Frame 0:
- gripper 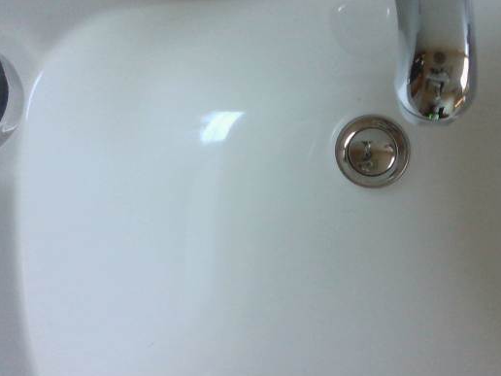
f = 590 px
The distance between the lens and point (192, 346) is 34.1 cm.
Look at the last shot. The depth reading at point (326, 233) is 34.2 cm.
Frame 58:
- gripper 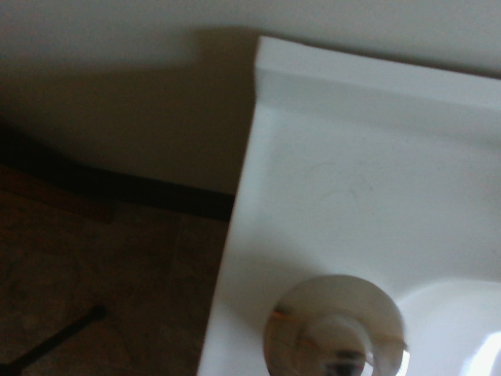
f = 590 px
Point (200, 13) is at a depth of 38.4 cm.
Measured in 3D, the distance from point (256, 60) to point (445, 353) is 25.3 cm.
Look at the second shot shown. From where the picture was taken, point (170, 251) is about 135.4 cm away.
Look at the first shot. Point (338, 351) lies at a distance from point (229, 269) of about 7.9 cm.
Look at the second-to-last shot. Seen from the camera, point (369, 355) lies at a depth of 33.6 cm.
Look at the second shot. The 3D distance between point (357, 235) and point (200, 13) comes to 19.0 cm.
